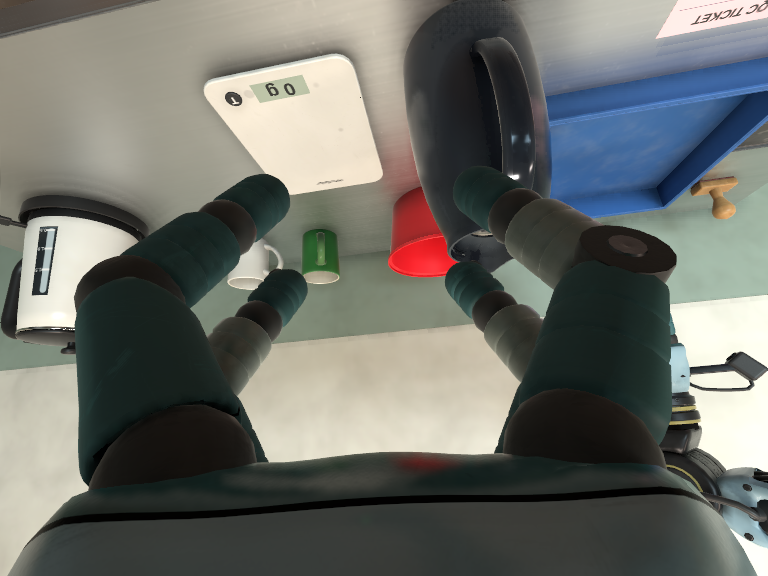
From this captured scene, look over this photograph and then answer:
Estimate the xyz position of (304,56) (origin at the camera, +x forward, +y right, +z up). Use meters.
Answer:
(0.374, -0.084, 0.244)

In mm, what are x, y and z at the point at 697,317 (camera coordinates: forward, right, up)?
(712, 629, -59)

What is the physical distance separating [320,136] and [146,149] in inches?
9.63

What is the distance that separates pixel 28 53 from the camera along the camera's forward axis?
351 mm

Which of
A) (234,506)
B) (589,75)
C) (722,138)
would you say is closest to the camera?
(234,506)

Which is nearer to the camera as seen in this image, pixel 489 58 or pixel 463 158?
pixel 489 58

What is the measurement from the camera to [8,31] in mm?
337

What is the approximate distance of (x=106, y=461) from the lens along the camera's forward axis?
4.2 cm

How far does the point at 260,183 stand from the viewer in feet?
0.342

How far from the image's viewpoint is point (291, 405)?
79.2 centimetres

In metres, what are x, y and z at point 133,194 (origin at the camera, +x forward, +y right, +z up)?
(0.581, -0.410, 0.153)

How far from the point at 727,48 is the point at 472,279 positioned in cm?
52.2

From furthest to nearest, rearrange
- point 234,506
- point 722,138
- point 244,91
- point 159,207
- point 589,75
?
point 159,207, point 722,138, point 589,75, point 244,91, point 234,506

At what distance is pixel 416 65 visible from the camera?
34.1cm

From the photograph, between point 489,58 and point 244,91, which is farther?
point 244,91

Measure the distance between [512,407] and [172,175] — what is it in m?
0.609

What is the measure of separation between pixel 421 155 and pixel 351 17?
0.496 feet

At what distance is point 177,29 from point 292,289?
365 mm

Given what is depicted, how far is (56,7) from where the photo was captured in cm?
33.6

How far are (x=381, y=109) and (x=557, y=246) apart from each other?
430 mm

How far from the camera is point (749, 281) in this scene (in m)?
0.713

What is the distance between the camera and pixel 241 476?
39 millimetres

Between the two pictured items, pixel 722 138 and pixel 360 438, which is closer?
pixel 722 138
